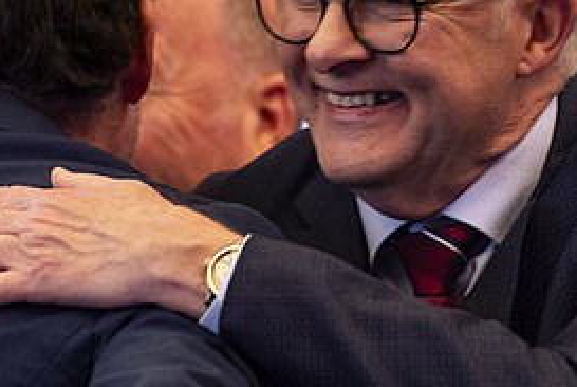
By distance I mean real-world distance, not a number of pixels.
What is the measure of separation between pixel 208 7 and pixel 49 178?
2.29 metres

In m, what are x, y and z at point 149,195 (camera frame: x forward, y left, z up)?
(4.52, 0.14, 0.00)

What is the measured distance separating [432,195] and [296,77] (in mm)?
212

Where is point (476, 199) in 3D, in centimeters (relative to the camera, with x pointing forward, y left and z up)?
(526, -22, -1)

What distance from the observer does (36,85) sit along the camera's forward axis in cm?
460

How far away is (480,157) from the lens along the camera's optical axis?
5255 mm

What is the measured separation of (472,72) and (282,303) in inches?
32.0

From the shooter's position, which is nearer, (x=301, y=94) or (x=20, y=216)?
(x=20, y=216)

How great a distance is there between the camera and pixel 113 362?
13.6 feet

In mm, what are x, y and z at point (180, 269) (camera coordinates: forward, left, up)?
(4322, 104, -74)

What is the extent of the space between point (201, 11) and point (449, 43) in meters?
1.71

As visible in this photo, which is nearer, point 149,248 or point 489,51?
point 149,248

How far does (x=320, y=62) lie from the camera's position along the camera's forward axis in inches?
198

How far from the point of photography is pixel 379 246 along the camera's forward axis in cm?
533

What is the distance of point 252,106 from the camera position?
22.4 feet

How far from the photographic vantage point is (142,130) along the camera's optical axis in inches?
265

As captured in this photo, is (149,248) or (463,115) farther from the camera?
(463,115)

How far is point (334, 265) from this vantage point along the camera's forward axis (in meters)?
4.53

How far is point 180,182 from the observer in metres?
6.86

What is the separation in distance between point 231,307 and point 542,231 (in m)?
0.76

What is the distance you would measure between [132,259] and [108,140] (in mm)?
536
